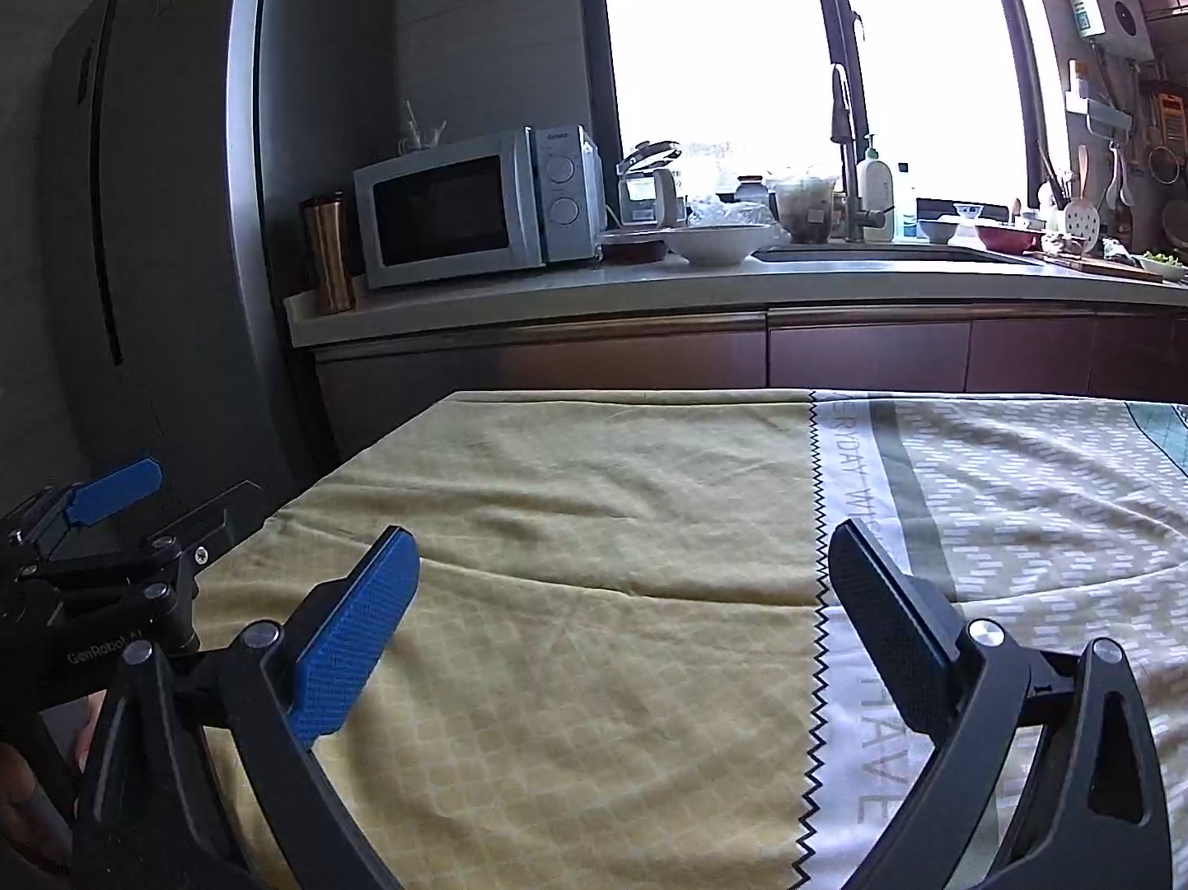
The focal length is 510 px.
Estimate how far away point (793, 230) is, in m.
1.03
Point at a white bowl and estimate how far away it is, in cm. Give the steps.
Position in the image: (706, 244)
Endpoints: (668, 247), (764, 245)
Span in the image = √((764 - 668)² + (247 - 245)²) = 96 px
Actual span ≈ 15.2 cm
Depth = focal length × actual span / span in the image = 510 × 15.2 / 96 = 80.8 cm
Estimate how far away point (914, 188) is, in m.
1.04
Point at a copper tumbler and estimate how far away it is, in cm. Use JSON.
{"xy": [326, 212], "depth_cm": 68.0}
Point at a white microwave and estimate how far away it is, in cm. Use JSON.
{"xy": [509, 200], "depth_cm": 76.6}
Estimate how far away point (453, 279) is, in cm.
87.9
